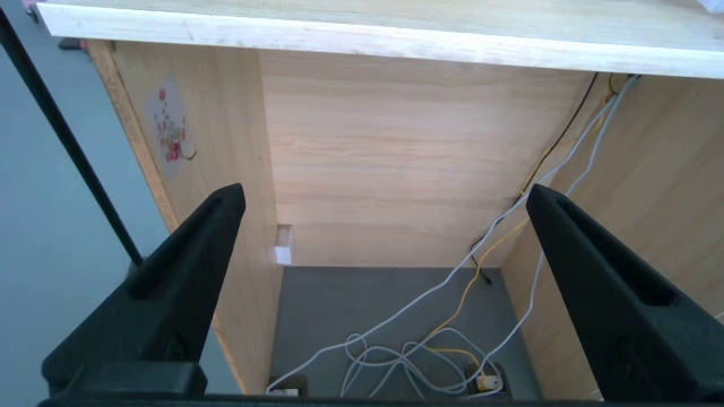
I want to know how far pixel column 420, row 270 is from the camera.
1.264 m.
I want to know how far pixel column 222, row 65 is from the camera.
0.509 m.
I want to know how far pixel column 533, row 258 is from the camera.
1.114 m.
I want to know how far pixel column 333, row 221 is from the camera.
1.088 m.
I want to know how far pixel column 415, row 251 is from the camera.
1.216 m.
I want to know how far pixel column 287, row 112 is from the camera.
0.828 m.
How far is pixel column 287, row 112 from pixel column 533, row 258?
0.789 m.
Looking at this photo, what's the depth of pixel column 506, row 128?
0.900 m.
